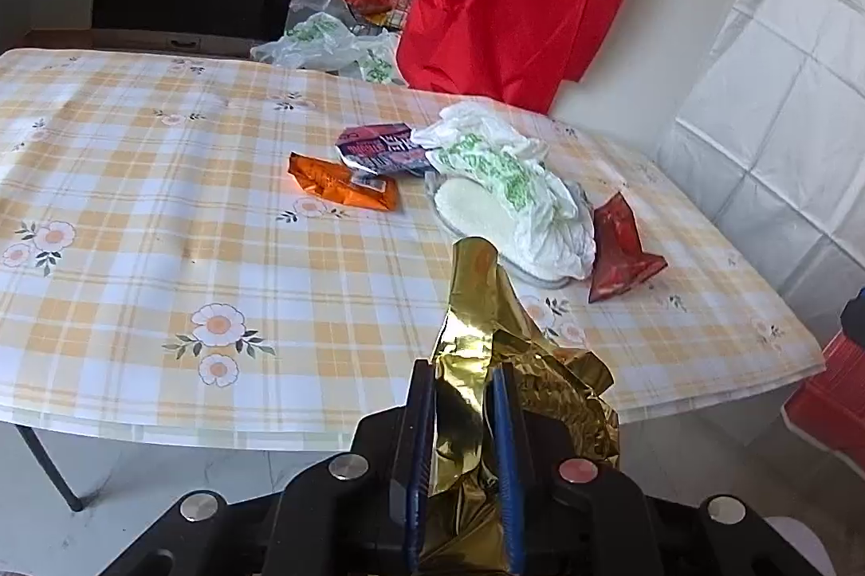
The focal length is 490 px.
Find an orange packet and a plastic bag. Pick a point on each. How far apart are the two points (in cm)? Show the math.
Orange packet: pixel (328, 181), depth: about 46.4 cm
Plastic bag: pixel (474, 144), depth: about 47.5 cm
Difference in the image plane: about 14.7 cm
Depth difference = 47.5 - 46.4 = 1.1 cm
Distance = sqrt(difference in the image plane^2 + depth difference^2) = sqrt(14.7^2 + 1.1^2) = 14.7 cm
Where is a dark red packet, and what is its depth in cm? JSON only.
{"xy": [621, 267], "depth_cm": 45.2}
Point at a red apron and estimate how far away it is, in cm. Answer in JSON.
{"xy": [514, 8], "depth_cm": 70.4}
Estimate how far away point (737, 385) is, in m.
0.452
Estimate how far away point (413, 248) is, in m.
0.446
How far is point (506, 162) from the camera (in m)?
0.444
